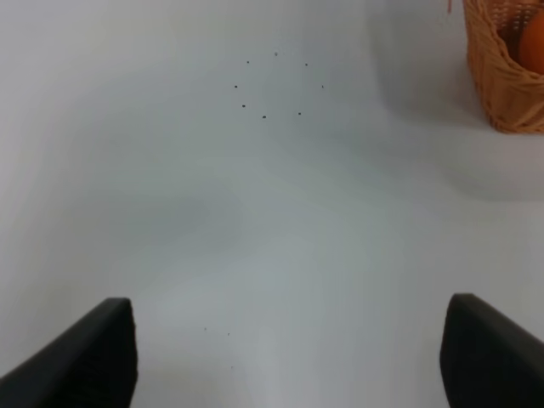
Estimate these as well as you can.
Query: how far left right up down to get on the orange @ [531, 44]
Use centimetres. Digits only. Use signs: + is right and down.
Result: (22.5, -2.8)
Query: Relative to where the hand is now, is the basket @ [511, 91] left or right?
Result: right
